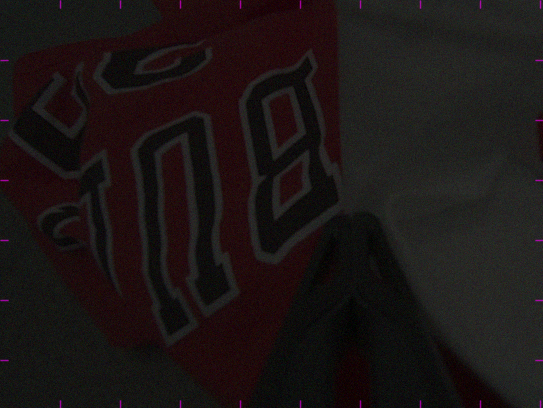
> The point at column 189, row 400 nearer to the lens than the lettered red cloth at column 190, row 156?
No
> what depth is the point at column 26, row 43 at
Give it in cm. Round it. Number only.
41
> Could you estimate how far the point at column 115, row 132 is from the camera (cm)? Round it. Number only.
14
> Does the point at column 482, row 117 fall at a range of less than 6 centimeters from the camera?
No
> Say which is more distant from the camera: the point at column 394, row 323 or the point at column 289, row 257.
point at column 289, row 257
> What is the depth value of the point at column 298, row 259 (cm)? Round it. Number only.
10
